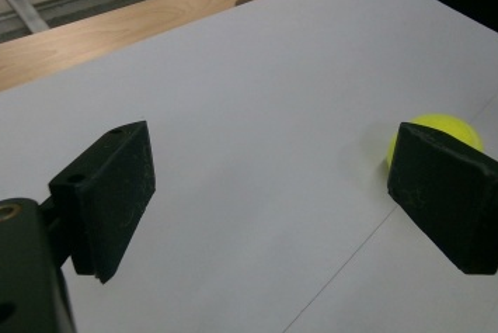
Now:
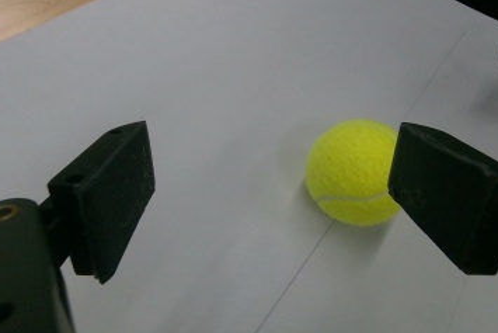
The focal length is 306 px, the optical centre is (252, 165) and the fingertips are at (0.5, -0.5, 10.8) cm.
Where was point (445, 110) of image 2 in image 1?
out of view
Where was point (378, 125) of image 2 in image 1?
[460, 121]
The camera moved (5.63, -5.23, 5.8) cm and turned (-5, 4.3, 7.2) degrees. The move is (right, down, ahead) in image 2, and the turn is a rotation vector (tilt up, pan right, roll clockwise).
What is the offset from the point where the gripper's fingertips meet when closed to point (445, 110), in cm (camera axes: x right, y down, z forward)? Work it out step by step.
Same point in image 1: out of view, so can't triangulate
Estimated depth: about 28.6 cm
Right of the camera: about 18.3 cm
Down from the camera: about -5.3 cm
Offset = (right, down, depth) - fingertips = (18.3, -5.3, 28.6) - (0.5, -0.5, 10.8) = (17.8, -4.8, 17.8) cm
Between the fingers? no
